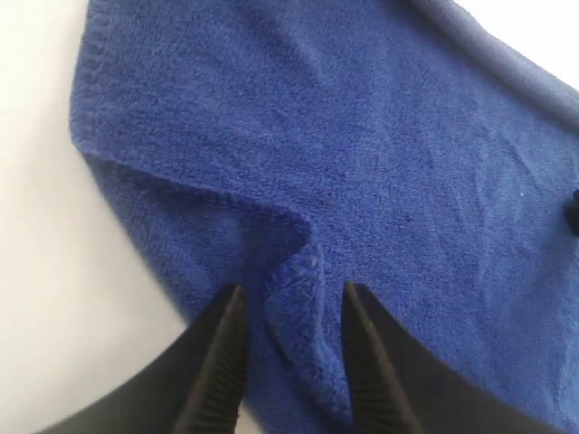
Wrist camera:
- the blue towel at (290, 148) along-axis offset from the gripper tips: 0.05 metres
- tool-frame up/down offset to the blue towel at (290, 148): up 0.03 metres
